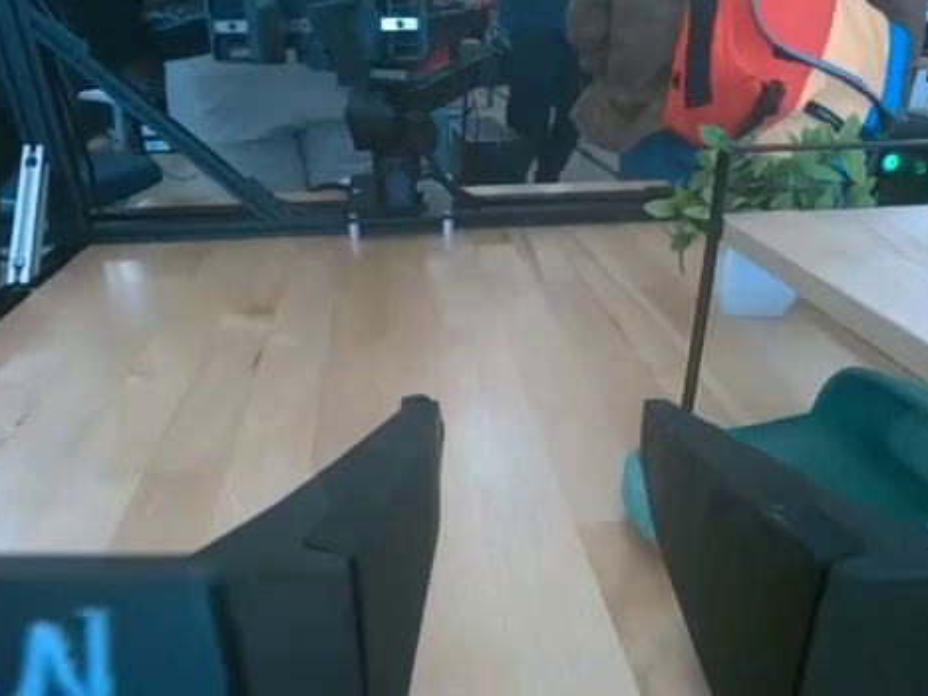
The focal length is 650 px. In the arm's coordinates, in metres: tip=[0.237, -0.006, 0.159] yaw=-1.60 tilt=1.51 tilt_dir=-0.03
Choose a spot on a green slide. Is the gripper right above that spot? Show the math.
Green slide: at (897, 458)
Where the gripper would land: below the picture
Error right in the picture ≈ 0.207 m
Error up in the picture ≈ 0.190 m
Picture right, in the arm's axes = (cos(yaw), sin(yaw)) = (cos(-1.60), sin(-1.60)) = (-0.029, -1.000)
Picture up, in the arm's axes = (-sin(yaw), cos(yaw)) = (1.000, -0.029)
Move = error right × picture right + error up × picture up = 0.207 × (-0.029, -1.000) + 0.190 × (1.000, -0.029) = (0.184, -0.213) m
New position = tip + move = (0.237, -0.006) + (0.184, -0.213) = (0.421, -0.219) m
Distance to move = √(0.184² + (-0.213)²) = 0.281 m
Lined up (within 0.02 m)? 0.281 ≥ 0.02, so no
